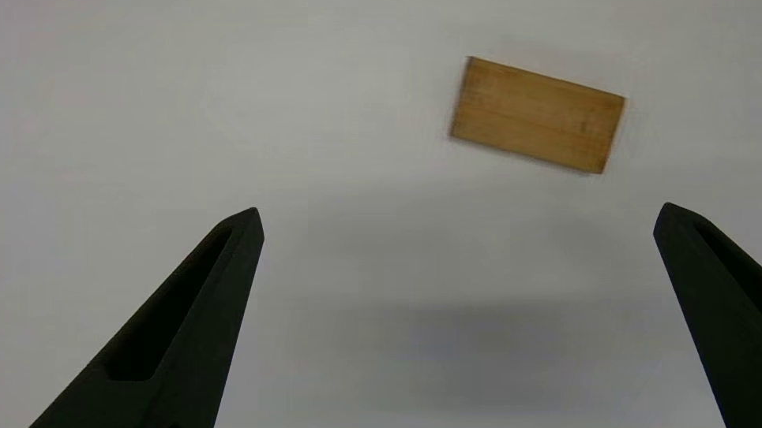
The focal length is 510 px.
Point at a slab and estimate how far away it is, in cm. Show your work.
Pixel: (538, 114)
Endpoints: (458, 95), (614, 137)
Apparent span = √((614 − 458)² + (137 − 95)²) = 162 px
True span ≈ 6.5 cm
Depth = focal length × true span / apparent span = 510 × 6.5 / 162 = 20.5 cm
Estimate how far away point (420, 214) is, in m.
0.23
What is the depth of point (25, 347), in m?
0.24
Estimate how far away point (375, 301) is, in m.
0.23
